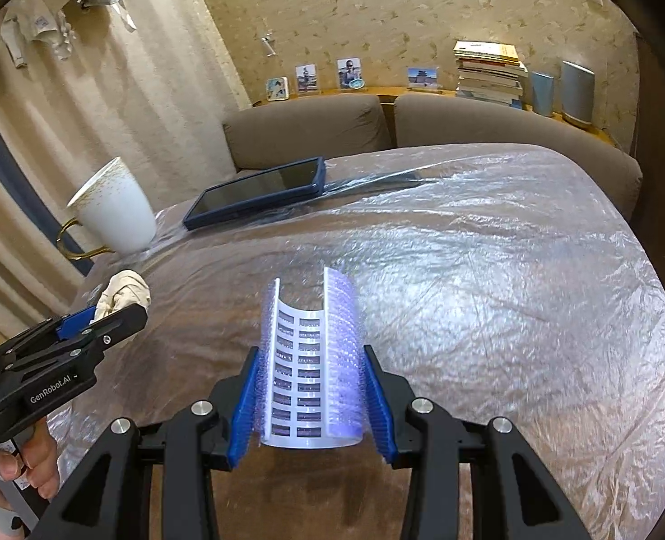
Now find how far the rounded brown wooden table at 307,489 is from the lilac bristled plastic curler at 309,359. (in inches) Roughly is fine. -> 3 inches
What distance is the spot at 98,190 from the camera at? (in inches) Roughly is fine. -> 8 inches
Find the distance between the white mug at 116,210 and the camera. (in inches) Roughly is fine. -> 10 inches
What distance is the rounded brown wooden table at 307,489 from the camera at? (in inches) Roughly is fine. -> 4 inches
Distance of the dark blue case at 258,191 from the lens? (in inches) Roughly is fine. -> 10 inches
At what distance from the camera does the lilac bristled plastic curler at 309,359 appear? (in inches) Roughly is fine. -> 4 inches
How far is the spot at 342,522 from where the picture was taken? (in inches) Roughly is fine. -> 4 inches
Quick one: the spot at 432,274 or the spot at 107,221, which is farther out from the camera? -> the spot at 107,221
